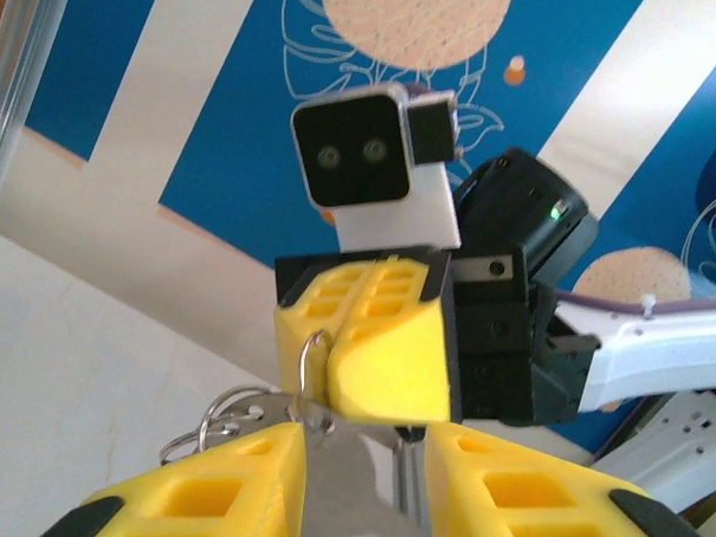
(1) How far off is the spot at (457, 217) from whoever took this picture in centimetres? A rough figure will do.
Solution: Estimated at 26cm.
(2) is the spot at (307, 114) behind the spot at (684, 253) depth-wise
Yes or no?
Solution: No
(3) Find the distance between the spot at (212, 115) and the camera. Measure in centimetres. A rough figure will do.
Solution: It's 63cm away.
